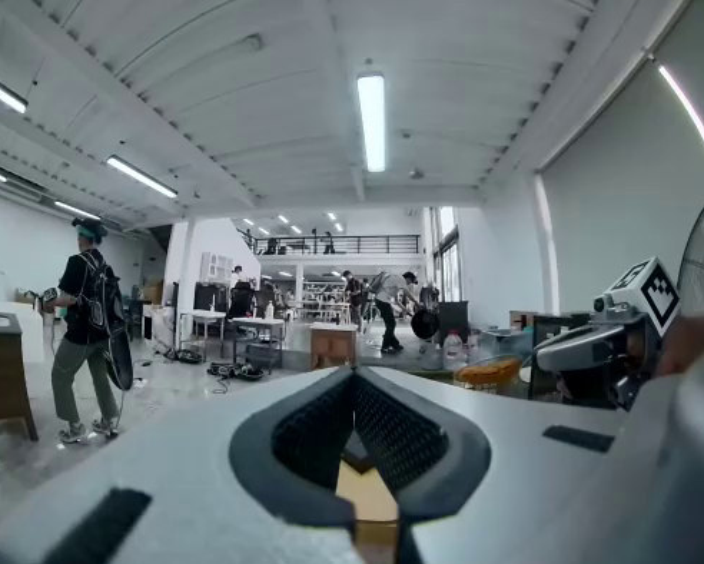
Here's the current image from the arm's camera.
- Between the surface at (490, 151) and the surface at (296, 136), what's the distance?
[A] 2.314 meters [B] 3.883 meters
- [A]
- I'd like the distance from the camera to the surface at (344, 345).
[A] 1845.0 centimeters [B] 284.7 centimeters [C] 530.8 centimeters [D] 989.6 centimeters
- [B]
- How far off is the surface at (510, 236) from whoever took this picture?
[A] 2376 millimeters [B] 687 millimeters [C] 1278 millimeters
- [A]
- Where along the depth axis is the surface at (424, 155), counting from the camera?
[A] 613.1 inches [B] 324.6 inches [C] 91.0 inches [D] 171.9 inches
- [C]
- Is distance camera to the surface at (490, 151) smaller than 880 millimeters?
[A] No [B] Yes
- [A]
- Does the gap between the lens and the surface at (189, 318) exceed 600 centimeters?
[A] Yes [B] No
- [B]
